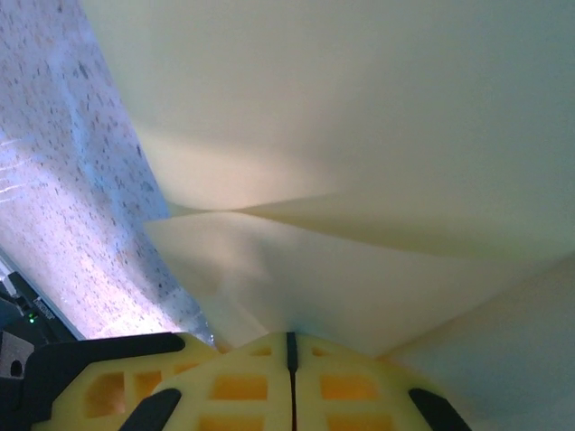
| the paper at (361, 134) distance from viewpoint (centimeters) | 5.6 |
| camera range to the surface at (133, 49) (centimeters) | 8.4 |
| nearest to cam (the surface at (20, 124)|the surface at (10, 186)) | surface at (20, 124) |
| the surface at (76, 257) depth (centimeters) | 21.3 |
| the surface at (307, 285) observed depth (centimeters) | 7.9 |
